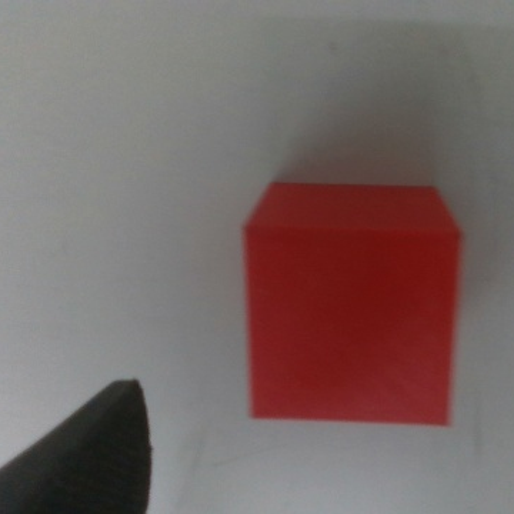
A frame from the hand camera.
1. Along the viewing direction, how far away is the red cube located at (353, 303)? Reply in plain English.
0.141 m, roughly.
2. In the wrist camera's image, what's the vertical gap between the red cube located at (353, 303) and the gripper's pointing direction? Reply in plain English.
Roughly 0.009 m up.
